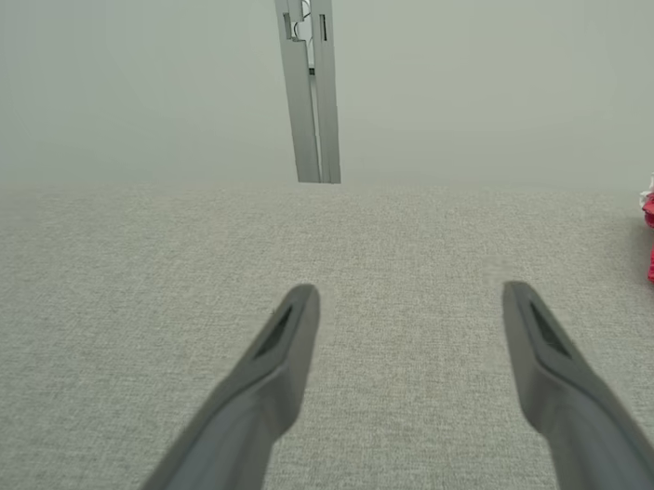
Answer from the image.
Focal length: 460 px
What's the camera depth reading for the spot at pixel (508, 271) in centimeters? ~31.0 cm
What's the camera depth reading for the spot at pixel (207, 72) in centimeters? ~74.8 cm
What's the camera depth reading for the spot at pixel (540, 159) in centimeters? ~71.3 cm
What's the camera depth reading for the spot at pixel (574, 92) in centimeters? ~65.3 cm
